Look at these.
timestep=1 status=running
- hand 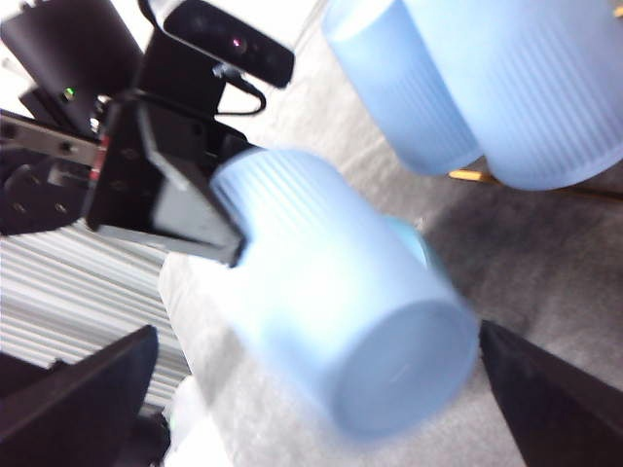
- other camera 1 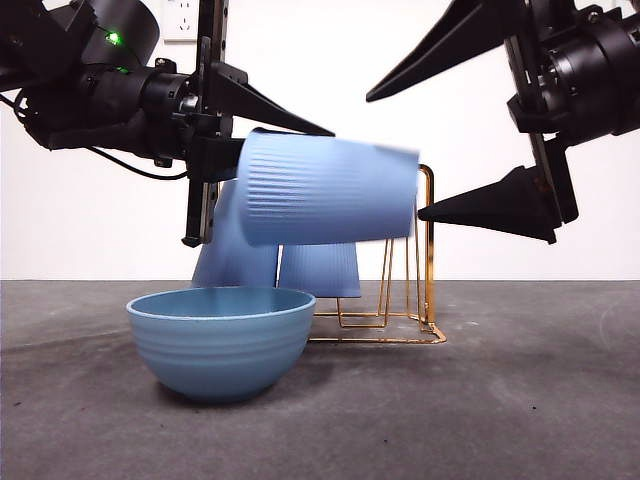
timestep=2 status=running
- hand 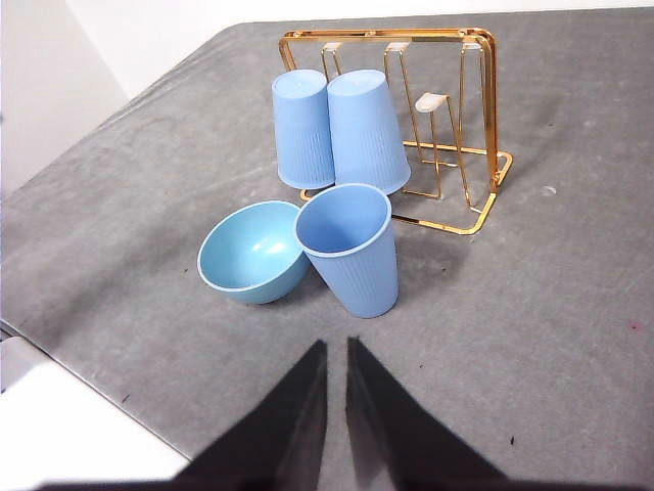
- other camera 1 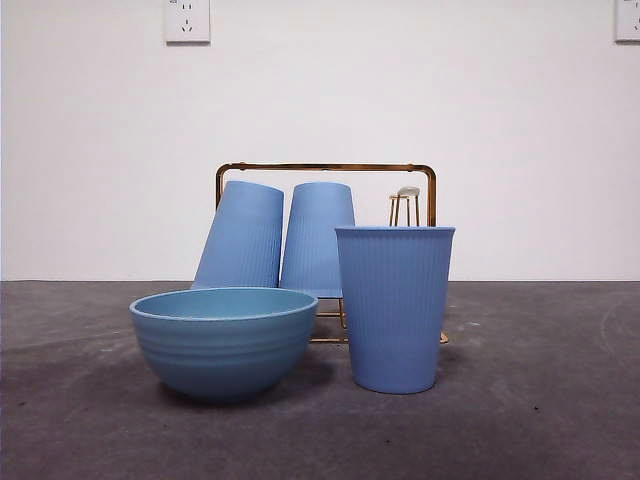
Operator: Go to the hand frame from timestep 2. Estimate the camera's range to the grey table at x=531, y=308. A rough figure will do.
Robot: 39 centimeters.
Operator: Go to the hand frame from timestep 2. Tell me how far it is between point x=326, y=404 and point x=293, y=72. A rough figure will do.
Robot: 42 centimeters.
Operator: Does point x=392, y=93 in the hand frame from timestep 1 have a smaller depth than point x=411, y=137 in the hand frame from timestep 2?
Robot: Yes.
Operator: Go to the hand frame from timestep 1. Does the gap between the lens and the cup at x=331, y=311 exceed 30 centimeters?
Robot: No.
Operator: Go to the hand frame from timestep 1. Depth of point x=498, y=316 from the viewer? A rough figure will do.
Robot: 25 centimeters.
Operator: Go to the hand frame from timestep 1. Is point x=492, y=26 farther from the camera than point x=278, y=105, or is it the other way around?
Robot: Point x=278, y=105.
